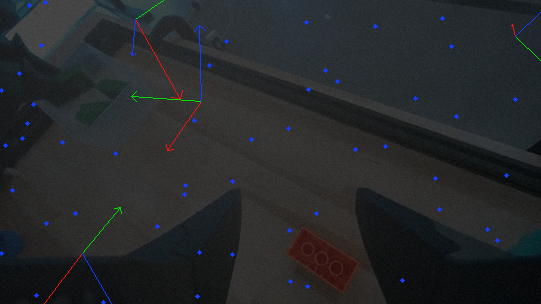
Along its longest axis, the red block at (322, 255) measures 66 mm.
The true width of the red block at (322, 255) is 33 mm.
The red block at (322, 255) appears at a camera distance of 274 mm.
